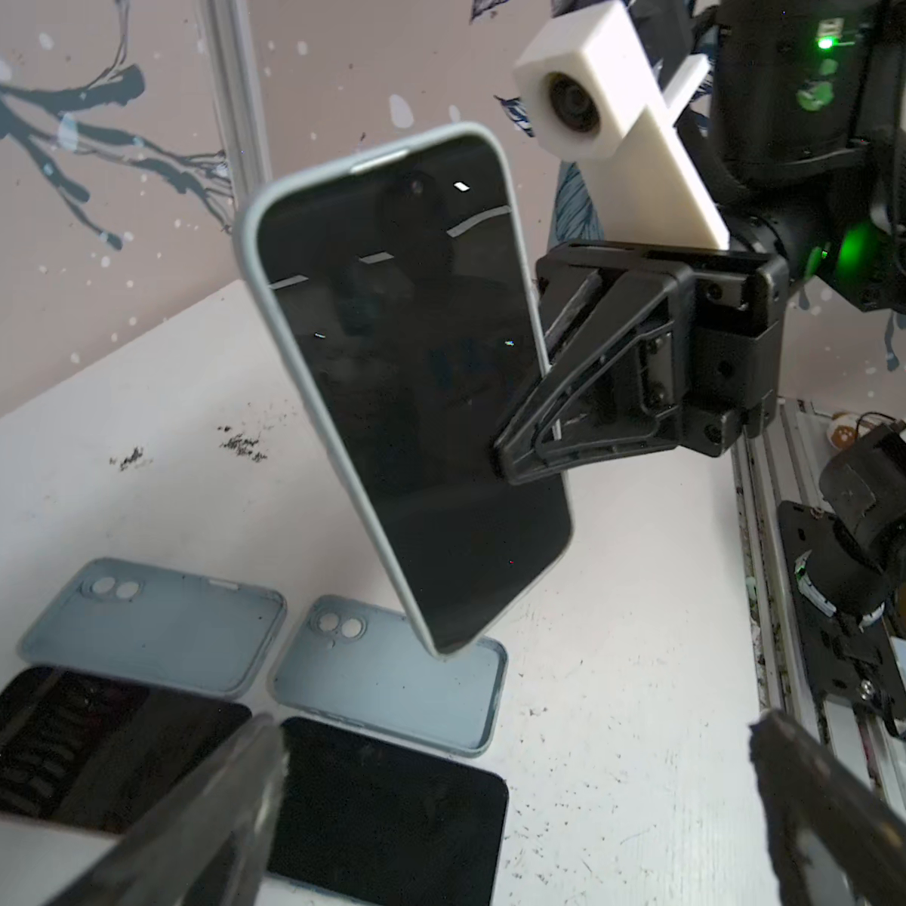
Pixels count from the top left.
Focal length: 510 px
**Question:** How far does the phone at 414,391 sit from the gripper fingertips?
**Answer:** ~0.083 m

